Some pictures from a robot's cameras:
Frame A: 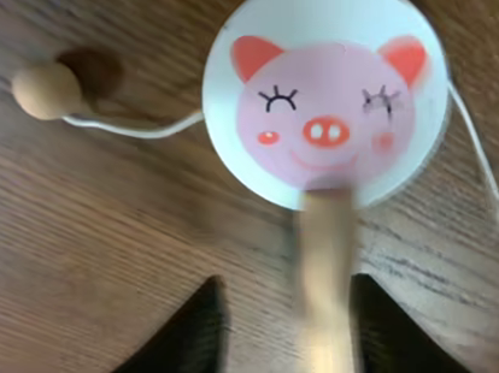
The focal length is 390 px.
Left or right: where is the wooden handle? Right
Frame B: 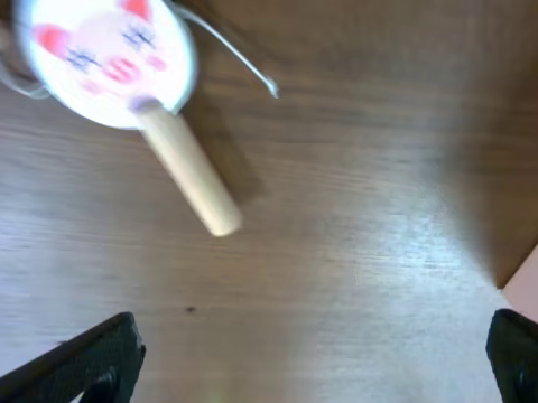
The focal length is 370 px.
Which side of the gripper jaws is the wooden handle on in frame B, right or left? Left
